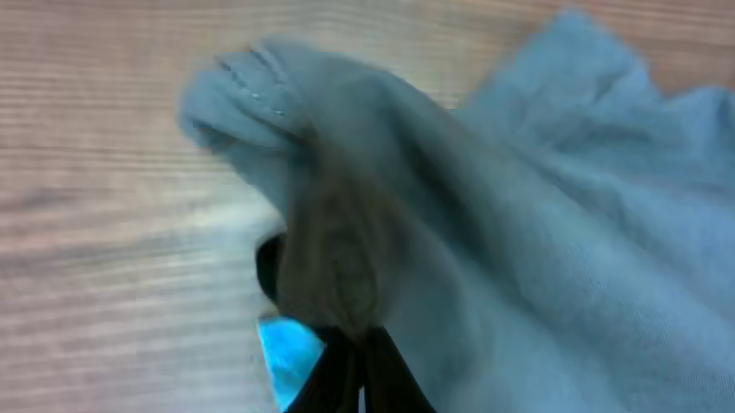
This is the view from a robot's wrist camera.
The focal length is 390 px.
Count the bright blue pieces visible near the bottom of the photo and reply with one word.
One
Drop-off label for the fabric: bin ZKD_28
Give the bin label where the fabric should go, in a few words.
Bin ZKD_28
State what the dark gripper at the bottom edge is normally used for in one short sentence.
It is used for grasping and holding objects.
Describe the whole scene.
A crumpled piece of grey-blue fabric lies across a surface with a brown and grey wood-grain look. Dark gripper parts reach in from the bottom edge, next to a small bright blue piece. The image is rather blurry.
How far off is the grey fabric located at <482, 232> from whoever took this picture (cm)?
18
